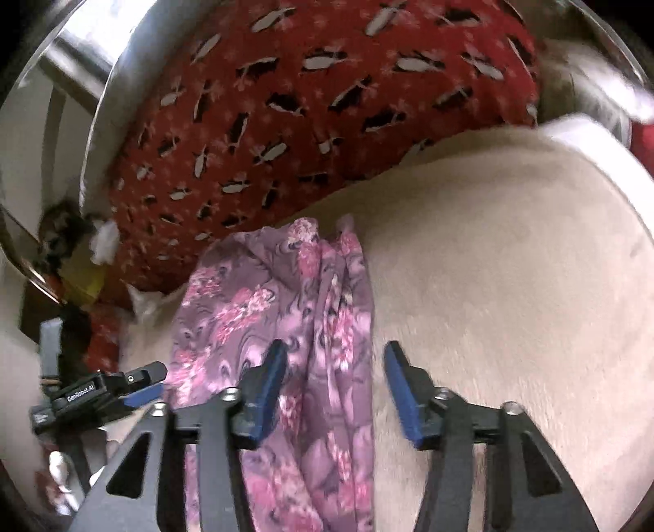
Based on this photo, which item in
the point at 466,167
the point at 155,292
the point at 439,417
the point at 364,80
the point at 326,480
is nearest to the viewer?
the point at 439,417

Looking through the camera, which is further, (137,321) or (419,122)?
(137,321)

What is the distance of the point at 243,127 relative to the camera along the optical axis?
24.6 centimetres

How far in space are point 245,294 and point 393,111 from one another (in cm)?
23.5

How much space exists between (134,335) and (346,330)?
75.0 cm

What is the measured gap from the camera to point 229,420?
0.218ft

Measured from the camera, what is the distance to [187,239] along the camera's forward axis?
420 mm

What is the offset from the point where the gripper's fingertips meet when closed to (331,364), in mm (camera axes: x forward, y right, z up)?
(9, -1, -13)

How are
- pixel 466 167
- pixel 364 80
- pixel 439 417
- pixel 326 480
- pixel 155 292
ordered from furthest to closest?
1. pixel 155 292
2. pixel 364 80
3. pixel 466 167
4. pixel 326 480
5. pixel 439 417

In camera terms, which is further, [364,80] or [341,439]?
[364,80]

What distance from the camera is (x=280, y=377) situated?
0.098m

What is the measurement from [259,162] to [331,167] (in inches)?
3.65

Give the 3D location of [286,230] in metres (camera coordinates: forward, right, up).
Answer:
(0.207, -0.038, 0.040)

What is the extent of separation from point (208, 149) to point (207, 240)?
0.191 m

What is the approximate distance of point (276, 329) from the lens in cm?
16.3

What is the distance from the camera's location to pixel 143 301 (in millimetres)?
603

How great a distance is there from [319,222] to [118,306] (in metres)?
0.976

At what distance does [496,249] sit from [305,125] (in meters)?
0.231

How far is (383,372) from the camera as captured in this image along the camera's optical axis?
0.136 metres

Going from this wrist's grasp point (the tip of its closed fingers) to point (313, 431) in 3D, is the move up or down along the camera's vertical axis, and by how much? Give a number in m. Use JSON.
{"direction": "down", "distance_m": 0.046}

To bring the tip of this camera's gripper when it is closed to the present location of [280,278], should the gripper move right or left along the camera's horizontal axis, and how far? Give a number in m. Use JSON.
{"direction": "left", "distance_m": 0.041}

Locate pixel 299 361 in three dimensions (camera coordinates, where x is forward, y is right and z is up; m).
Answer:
(0.139, -0.018, -0.048)

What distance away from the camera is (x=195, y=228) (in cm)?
39.5

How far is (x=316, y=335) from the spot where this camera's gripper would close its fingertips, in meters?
0.022

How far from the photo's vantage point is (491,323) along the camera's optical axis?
0.109 metres

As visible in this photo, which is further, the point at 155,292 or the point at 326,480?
the point at 155,292

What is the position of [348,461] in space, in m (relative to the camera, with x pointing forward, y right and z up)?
(0.106, 0.009, -0.096)
